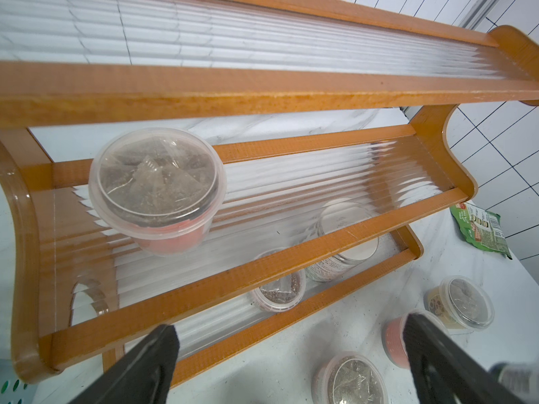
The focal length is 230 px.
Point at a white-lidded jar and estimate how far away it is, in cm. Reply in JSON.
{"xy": [157, 174], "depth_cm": 14.3}
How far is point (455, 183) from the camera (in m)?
0.344
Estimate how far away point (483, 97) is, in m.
0.171
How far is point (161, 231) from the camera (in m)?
0.133
